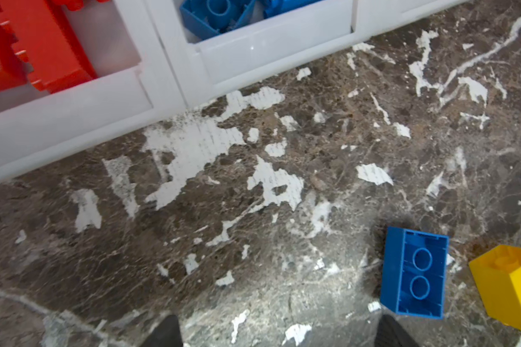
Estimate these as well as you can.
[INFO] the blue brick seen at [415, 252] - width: 3.7 cm
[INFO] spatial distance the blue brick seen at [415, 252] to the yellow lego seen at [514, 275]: 6.4 cm
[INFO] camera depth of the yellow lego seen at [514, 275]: 17.8 cm
